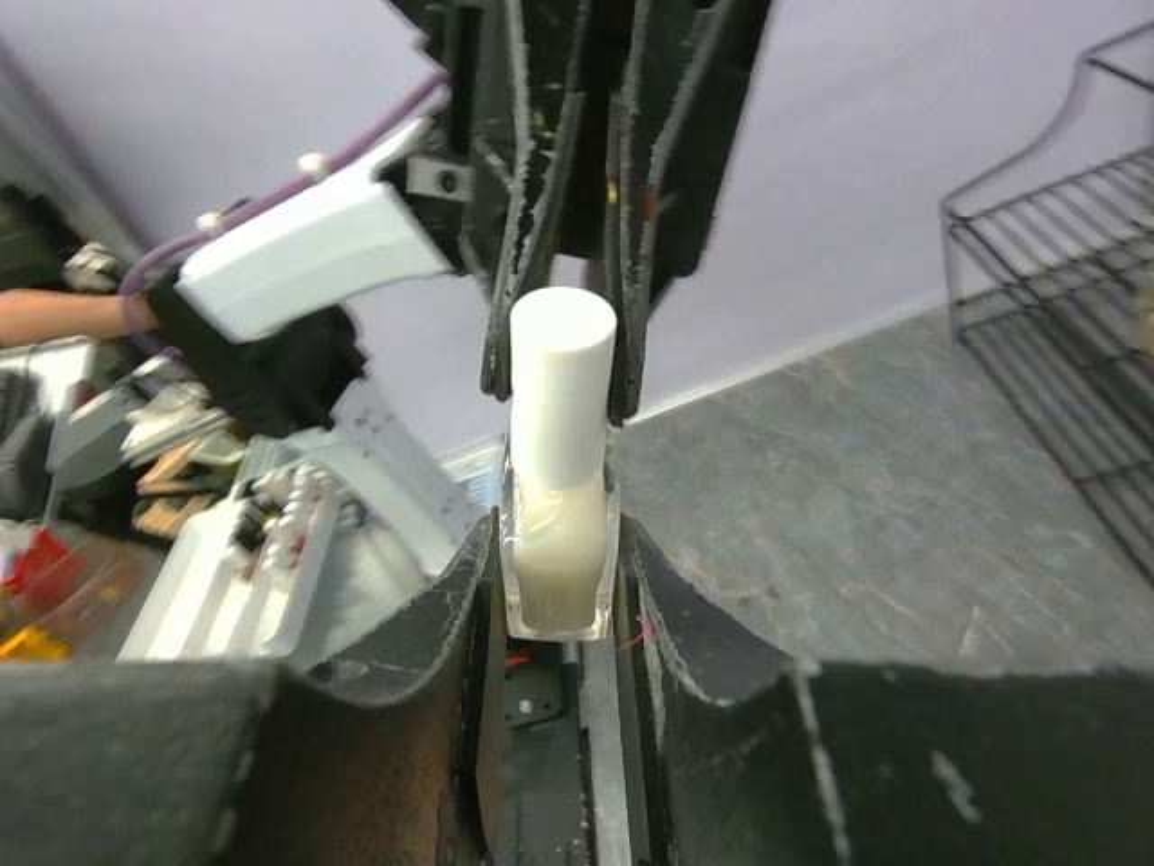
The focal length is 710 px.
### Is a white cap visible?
Yes

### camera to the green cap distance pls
Can't see any green cap

